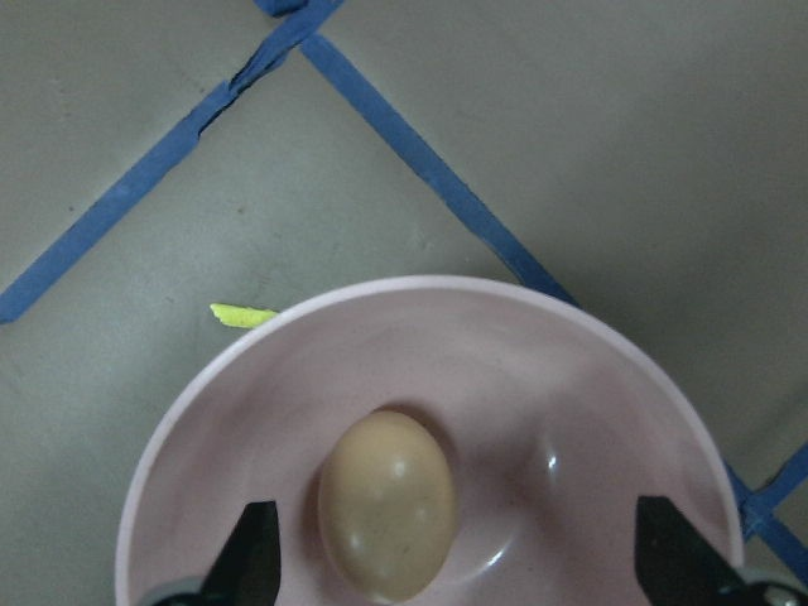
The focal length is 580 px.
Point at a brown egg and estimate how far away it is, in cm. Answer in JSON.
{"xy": [388, 516], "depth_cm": 17.3}
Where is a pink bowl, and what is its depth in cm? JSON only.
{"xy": [553, 417], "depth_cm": 18.8}
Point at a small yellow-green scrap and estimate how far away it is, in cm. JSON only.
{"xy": [234, 316], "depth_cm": 20.3}
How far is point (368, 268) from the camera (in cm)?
20.5
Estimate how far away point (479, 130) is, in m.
0.203
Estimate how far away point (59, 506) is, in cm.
20.7
